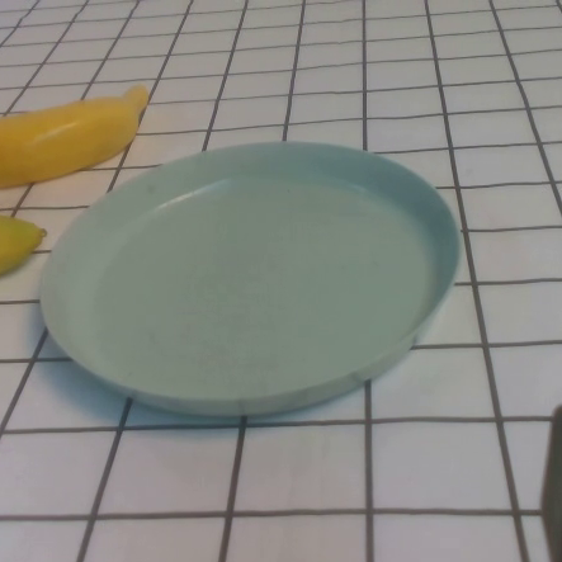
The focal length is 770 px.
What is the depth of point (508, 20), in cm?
58.6
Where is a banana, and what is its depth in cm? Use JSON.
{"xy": [43, 145], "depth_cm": 44.5}
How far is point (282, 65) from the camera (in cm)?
56.4
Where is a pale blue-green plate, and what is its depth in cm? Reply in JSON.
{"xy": [246, 279], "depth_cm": 36.9}
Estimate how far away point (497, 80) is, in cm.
51.2
